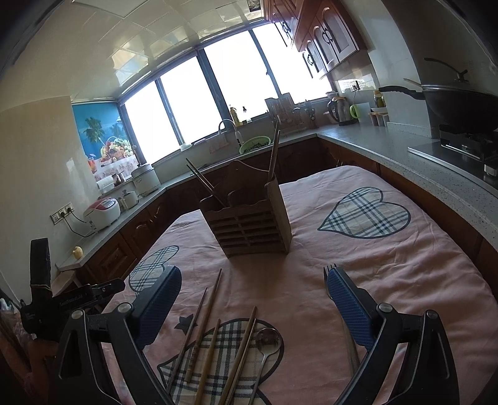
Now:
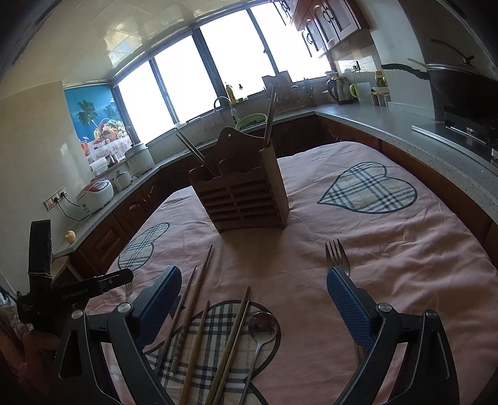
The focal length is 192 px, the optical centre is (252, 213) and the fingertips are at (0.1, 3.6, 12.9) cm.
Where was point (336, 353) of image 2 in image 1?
[332, 361]
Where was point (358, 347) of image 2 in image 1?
[352, 355]
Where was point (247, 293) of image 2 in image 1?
[254, 312]
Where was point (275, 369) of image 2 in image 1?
[279, 376]
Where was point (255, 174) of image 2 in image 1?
[261, 207]
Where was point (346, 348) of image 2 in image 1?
[341, 358]
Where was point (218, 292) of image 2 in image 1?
[227, 311]
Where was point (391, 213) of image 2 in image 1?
[385, 237]
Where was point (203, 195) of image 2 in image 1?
[212, 223]
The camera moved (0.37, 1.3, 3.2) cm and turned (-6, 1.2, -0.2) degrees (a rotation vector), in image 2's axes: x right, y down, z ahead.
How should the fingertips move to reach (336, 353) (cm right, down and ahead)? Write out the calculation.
In image 1: (332, 361)
Lens distortion: too large to triangulate
Depth by eye ~ 12.5 cm
Right of the camera ~ 7.4 cm
Down from the camera ~ 12.4 cm
From the fingertips = (right, down, depth) - fingertips = (7.4, 12.4, 12.5) - (0.1, 3.6, 12.9) = (7.3, 8.8, -0.4) cm
Between the fingers? no
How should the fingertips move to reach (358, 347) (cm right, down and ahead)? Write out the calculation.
In image 1: (352, 355)
Lens distortion: too large to triangulate
Depth by eye ~ 12.0 cm
Right of the camera ~ 9.4 cm
Down from the camera ~ 11.9 cm
From the fingertips = (right, down, depth) - fingertips = (9.4, 11.9, 12.0) - (0.1, 3.6, 12.9) = (9.3, 8.3, -0.9) cm
Between the fingers? no
